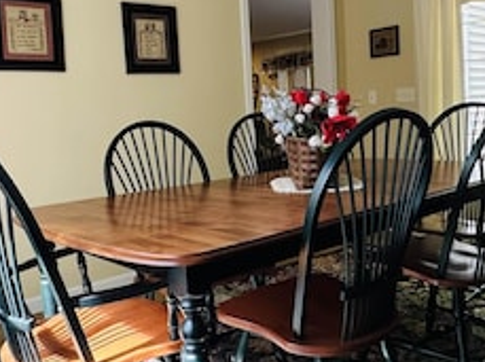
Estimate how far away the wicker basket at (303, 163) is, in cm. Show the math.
Endpoints: (303, 139), (303, 190)
Physical size ≈ 19.0 cm
Size in pixels = 190 − 139 = 51 px
Focal length ≈ 550 px
Depth = focal length × physical size / size in pixels = 550 × 19.0 / 51 = 204.9 cm
